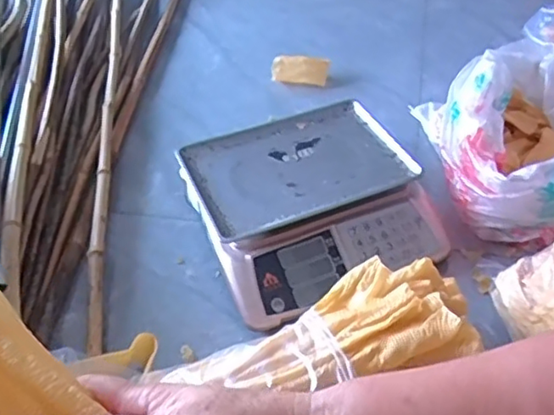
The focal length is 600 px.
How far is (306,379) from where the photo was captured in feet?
2.000

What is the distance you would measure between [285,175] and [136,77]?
52.6 cm

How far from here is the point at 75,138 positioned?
115.6 cm

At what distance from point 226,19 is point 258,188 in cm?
73.5

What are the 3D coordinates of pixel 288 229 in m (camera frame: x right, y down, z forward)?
(0.018, 0.033, 0.894)

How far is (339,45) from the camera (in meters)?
1.389

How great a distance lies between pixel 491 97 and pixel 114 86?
29.08 inches

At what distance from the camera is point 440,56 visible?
1.342 meters

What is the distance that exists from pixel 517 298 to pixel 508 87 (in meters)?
0.413

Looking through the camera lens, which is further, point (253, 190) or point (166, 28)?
point (166, 28)

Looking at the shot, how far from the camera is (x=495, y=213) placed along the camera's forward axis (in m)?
0.886

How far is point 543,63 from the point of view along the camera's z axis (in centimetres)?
109.1

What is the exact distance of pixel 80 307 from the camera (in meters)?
0.914

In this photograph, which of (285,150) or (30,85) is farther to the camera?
(30,85)

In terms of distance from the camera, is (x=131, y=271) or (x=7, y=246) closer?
(x=7, y=246)

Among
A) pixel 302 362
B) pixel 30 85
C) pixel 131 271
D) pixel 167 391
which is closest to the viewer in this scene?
pixel 167 391

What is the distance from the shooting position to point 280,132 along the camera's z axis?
3.414 ft

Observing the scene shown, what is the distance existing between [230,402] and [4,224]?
0.721m

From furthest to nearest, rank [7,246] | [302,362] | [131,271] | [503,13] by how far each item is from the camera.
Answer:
1. [503,13]
2. [131,271]
3. [7,246]
4. [302,362]

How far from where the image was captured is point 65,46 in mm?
1306

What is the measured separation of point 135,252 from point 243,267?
218 millimetres

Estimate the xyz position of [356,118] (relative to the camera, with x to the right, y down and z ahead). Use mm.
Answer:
(139, -156, 1042)

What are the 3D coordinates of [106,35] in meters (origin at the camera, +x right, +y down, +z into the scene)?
(-0.393, -0.399, 1.420)
